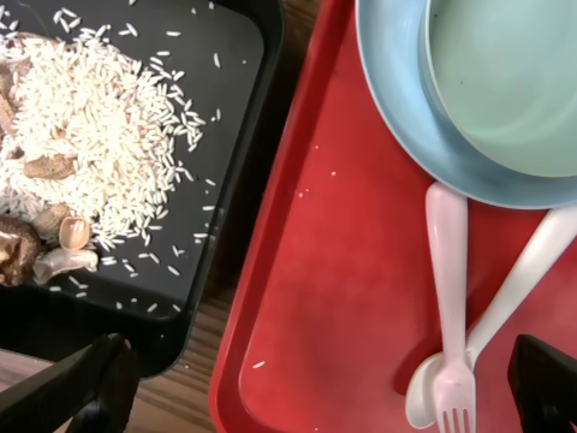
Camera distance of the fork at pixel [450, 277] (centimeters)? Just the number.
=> 20.4
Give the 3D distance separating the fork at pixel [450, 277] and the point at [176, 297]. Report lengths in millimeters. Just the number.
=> 150
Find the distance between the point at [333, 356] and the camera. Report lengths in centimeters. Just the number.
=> 22.7
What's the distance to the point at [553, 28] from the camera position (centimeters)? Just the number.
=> 18.7
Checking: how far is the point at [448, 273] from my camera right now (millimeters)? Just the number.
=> 204
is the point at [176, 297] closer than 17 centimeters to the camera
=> no
